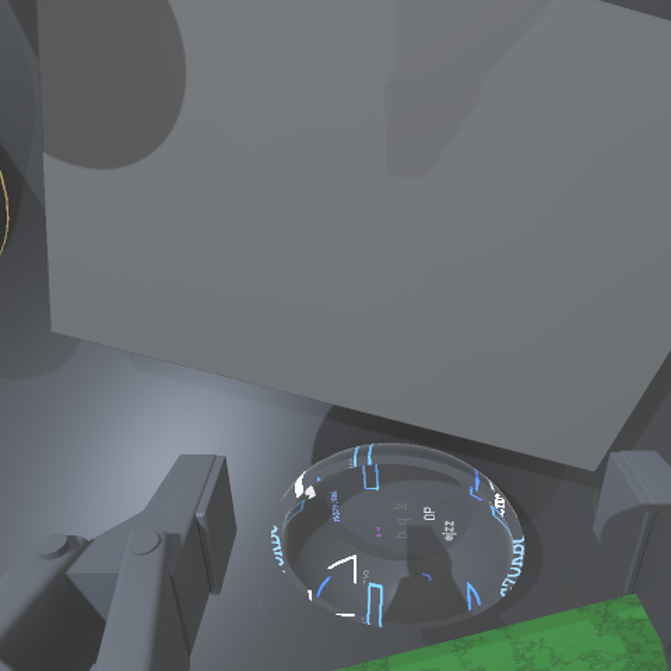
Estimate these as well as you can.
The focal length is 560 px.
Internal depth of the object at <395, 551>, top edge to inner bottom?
0.8 inches
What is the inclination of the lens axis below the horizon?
59 deg
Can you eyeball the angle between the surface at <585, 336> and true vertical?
90 deg
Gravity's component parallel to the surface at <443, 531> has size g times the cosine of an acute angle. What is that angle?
90 deg
